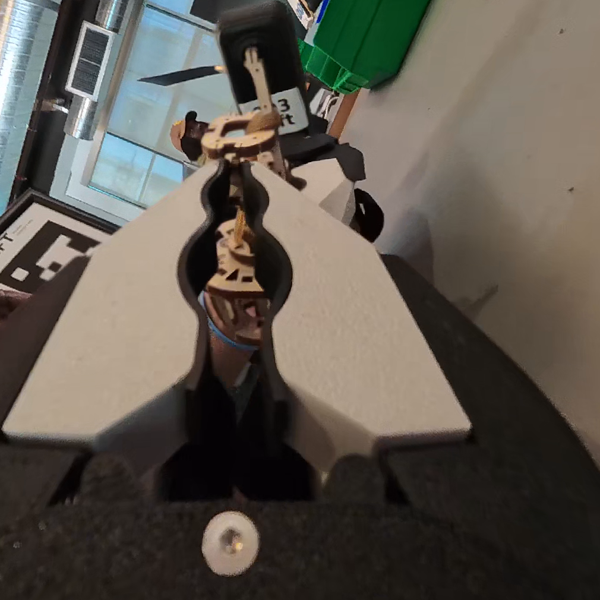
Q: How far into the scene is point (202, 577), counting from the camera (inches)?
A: 2 inches
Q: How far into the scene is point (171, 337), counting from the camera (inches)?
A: 3 inches
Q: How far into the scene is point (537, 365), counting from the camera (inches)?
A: 6 inches
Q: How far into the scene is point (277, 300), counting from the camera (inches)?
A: 4 inches
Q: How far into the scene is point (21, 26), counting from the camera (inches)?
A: 112 inches
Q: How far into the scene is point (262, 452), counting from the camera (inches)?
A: 7 inches
